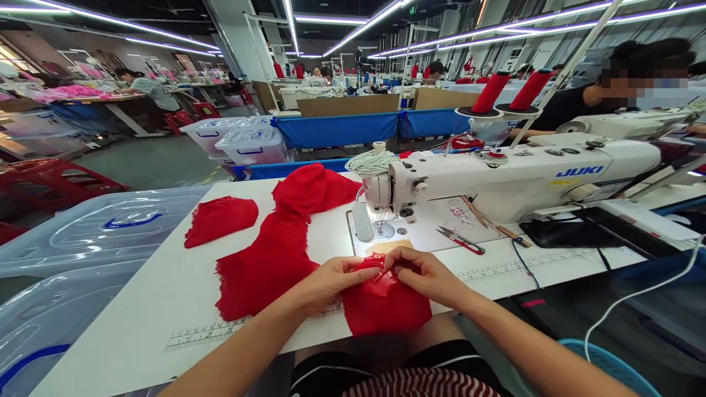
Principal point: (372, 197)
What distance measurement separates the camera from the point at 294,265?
0.305 m

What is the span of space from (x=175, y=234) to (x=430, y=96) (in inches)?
81.92

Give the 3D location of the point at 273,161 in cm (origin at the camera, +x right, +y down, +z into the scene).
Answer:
(-79.5, -37.9, 140.5)

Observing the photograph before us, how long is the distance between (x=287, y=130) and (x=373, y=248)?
158.7cm

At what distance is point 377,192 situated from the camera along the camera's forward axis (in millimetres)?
248

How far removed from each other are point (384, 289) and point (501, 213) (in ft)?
1.152

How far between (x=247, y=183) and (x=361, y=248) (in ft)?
1.606

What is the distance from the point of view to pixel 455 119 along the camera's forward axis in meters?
1.973

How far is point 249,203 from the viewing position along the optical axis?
0.481 metres

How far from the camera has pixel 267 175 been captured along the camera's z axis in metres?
0.762

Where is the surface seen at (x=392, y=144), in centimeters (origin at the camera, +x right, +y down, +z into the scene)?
(26.9, -93.2, 232.4)

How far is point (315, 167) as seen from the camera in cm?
47.5

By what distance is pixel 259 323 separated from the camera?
19.4 cm

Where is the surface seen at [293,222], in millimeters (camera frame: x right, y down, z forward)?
(-176, 74, 388)

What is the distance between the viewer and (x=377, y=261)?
26.4cm

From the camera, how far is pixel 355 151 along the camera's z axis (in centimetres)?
203.4
